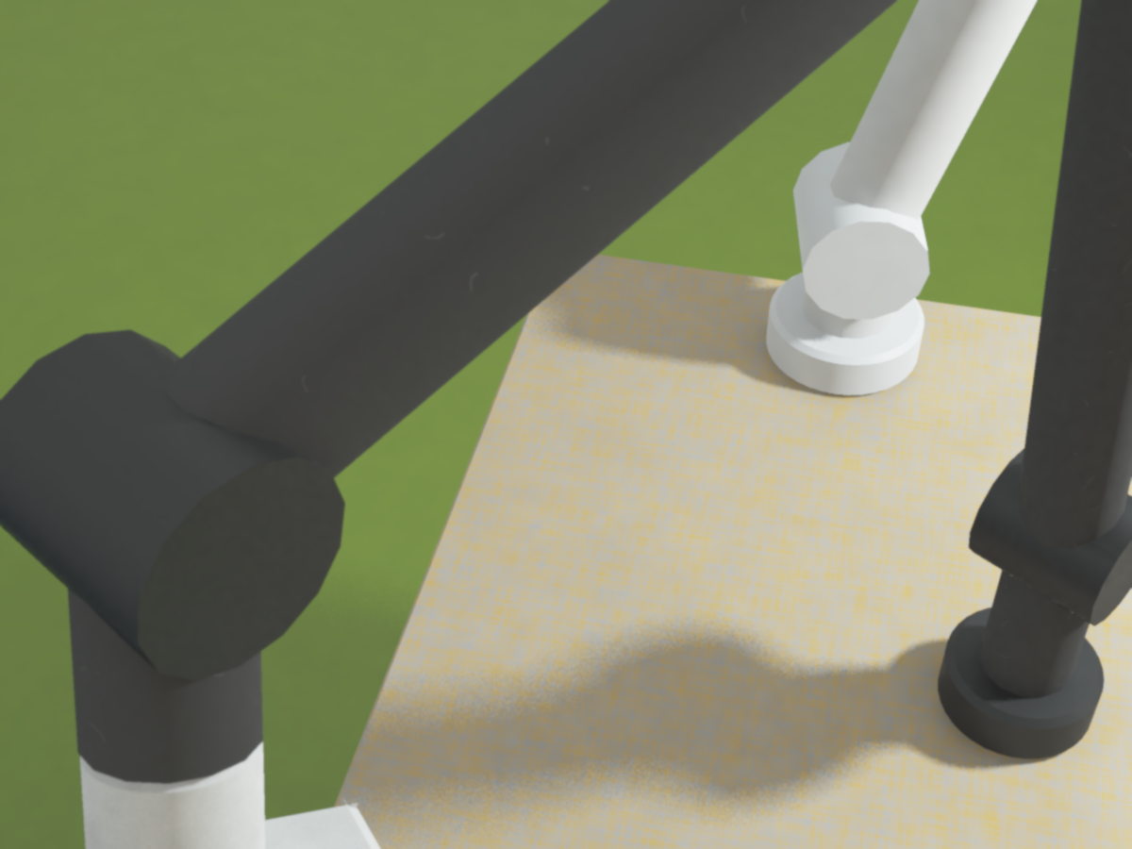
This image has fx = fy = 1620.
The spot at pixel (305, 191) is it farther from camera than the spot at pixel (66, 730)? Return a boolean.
True
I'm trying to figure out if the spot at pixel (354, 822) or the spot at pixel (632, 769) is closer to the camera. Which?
The spot at pixel (354, 822)
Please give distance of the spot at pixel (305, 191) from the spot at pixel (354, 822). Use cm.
207.5 cm
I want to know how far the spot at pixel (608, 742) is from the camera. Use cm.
89.7 cm
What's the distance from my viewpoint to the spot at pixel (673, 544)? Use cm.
100.3 cm
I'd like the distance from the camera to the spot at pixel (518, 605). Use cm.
96.8 cm
